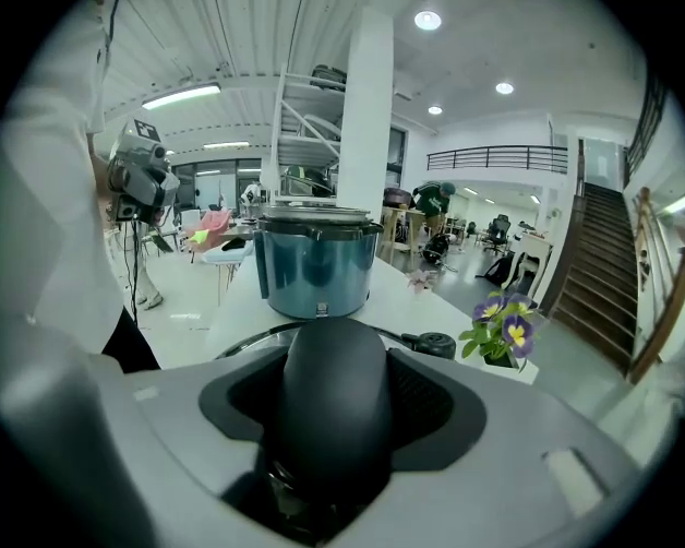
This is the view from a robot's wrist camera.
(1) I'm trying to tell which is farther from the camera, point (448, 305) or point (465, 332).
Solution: point (448, 305)
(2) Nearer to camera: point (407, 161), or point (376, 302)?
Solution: point (376, 302)
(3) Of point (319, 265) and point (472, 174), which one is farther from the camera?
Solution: point (472, 174)
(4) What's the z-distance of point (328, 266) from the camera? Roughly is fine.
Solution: 10 inches
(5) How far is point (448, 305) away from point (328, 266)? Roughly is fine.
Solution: 15 inches
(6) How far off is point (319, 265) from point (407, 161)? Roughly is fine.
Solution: 296 inches
